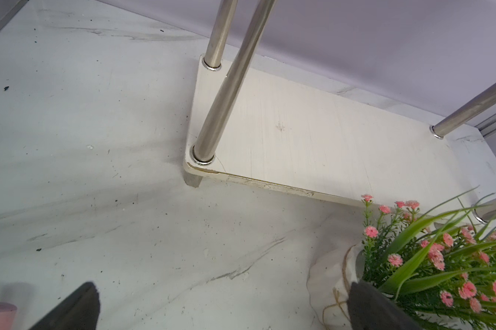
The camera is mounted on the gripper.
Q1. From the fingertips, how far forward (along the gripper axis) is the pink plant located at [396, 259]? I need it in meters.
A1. 0.090

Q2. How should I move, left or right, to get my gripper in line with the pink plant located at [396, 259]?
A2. right

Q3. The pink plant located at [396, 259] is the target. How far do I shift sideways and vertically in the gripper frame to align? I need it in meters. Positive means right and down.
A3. [0.143, 0.082]

